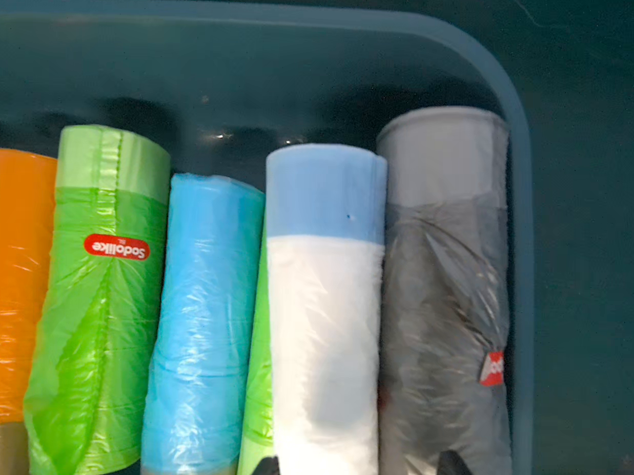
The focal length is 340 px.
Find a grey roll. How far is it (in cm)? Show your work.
Pixel: (442, 146)
Edge pixels: (381, 349), (504, 347)
Span in pixels = sqrt((504 - 381)^2 + (349 - 347)^2) = 123 px
True span: about 4.0 cm
Depth = focal length * true span / span in pixels = 340 * 4.0 / 123 = 11.1 cm
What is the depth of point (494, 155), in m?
0.114
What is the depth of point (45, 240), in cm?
16.0
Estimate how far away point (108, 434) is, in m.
0.150
